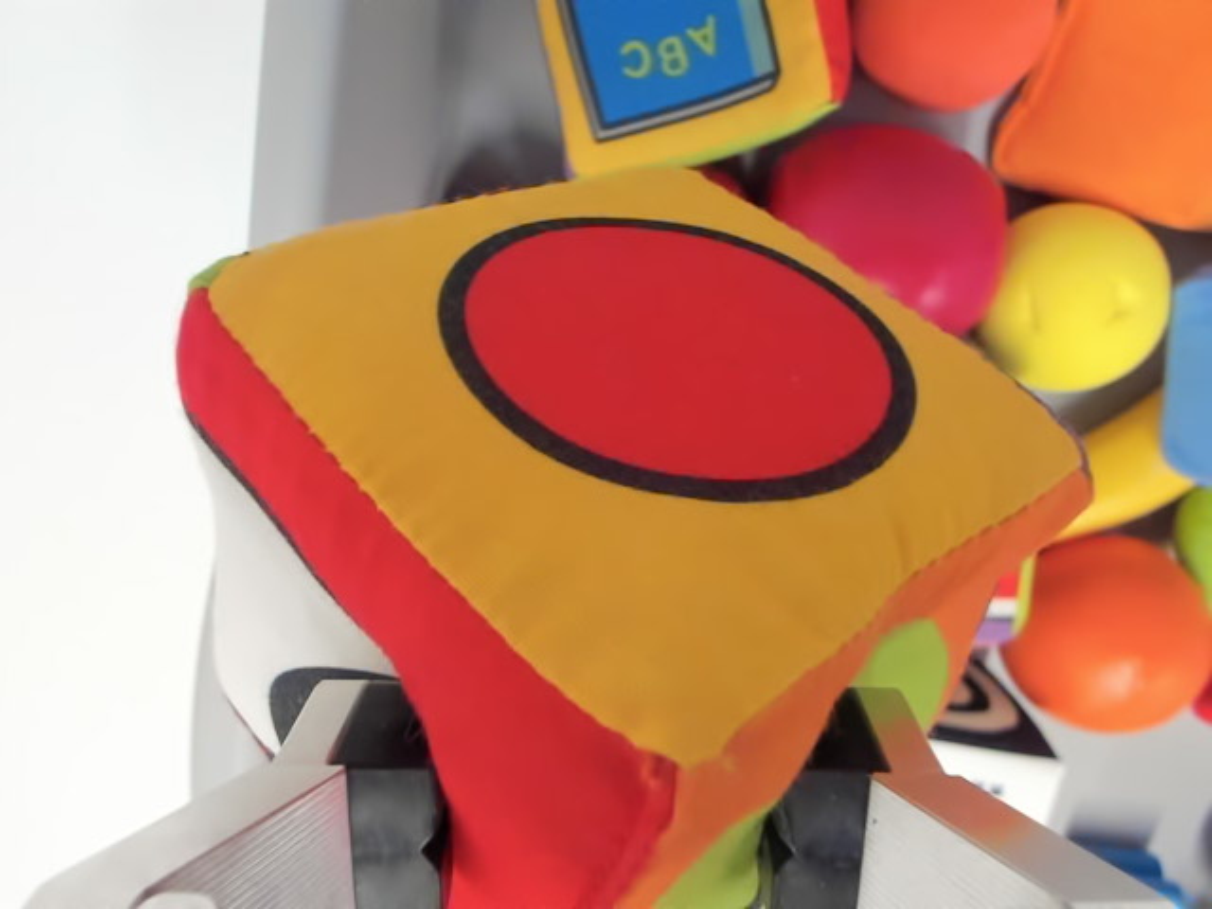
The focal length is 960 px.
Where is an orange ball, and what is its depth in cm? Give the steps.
Pixel: (1112, 648)
Endpoints: (1080, 725), (1152, 545)
Span in the image = √((1152 - 1080)² + (725 - 545)²) = 194 px
True span ≈ 6.8 cm
Depth = focal length × true span / span in the image = 960 × 6.8 / 194 = 33.6 cm
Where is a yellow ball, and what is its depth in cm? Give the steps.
Pixel: (1080, 311)
Endpoints: (1052, 391), (1109, 208)
Span in the image = √((1109 - 1052)² + (391 - 208)²) = 192 px
True span ≈ 5.9 cm
Depth = focal length × true span / span in the image = 960 × 5.9 / 192 = 29.5 cm
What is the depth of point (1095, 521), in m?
0.35
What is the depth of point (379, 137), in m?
0.26
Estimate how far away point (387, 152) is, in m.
0.27
